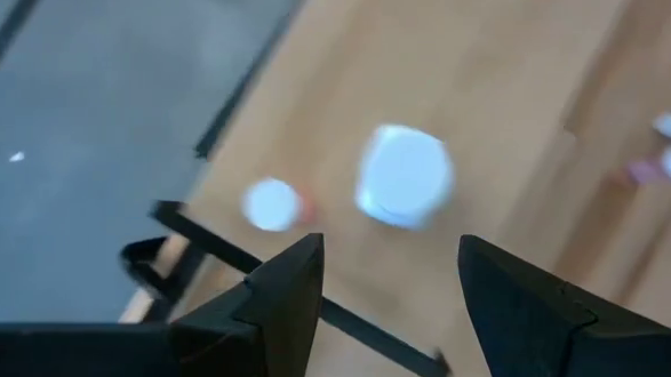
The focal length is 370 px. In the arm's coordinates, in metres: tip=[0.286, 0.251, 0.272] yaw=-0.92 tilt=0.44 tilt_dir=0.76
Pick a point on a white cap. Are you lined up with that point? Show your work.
White cap: pixel (272, 201)
Spot straight below the gripper: (391, 235)
Gap right in the image: about -0.061 m
Gap up in the image: about 0.019 m
Image right, in the arm's axes = (cos(yaw), sin(yaw)) = (cos(-0.92), sin(-0.92)) = (0.606, -0.796)
Image up, in the arm's axes = (-sin(yaw), cos(yaw)) = (0.796, 0.606)
Move = gap right * image right + gap up * image up = -0.061 * (0.606, -0.796) + 0.019 * (0.796, 0.606) = (-0.022, 0.060) m
New position = tip + move = (0.286, 0.251) + (-0.022, 0.060) = (0.264, 0.311) m
Length of the move = sqrt((-0.022)^2 + 0.060^2) = 0.064 m
Lined up (within 0.02 m)? 0.064 >= 0.02, so no
